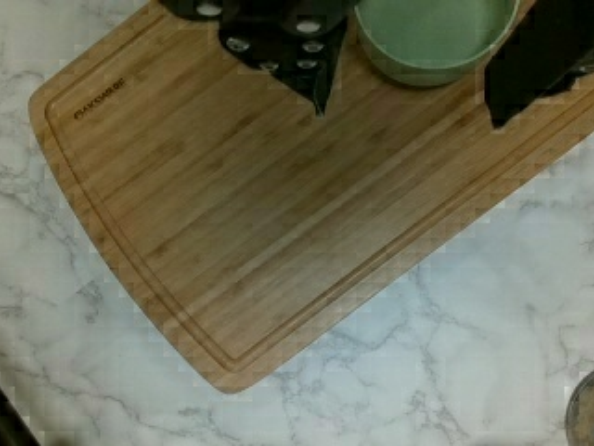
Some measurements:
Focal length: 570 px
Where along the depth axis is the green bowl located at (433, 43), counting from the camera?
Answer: 43.3 cm
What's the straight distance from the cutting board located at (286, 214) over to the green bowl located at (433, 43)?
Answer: 17.0 cm
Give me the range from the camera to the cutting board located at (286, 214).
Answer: 43.7 cm
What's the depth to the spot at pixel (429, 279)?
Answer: 44.0 cm
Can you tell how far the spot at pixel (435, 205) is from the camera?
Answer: 43.4 cm
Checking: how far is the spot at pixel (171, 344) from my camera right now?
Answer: 43.6 cm
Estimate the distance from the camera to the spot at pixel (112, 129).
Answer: 45.4 cm
